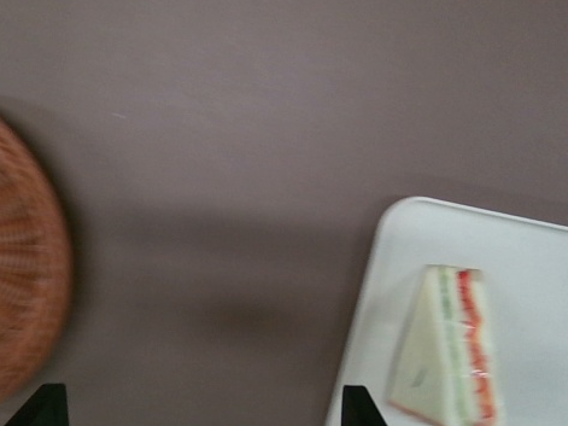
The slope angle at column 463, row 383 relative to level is 43°.
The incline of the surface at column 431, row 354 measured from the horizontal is 89°.
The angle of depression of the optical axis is 81°.
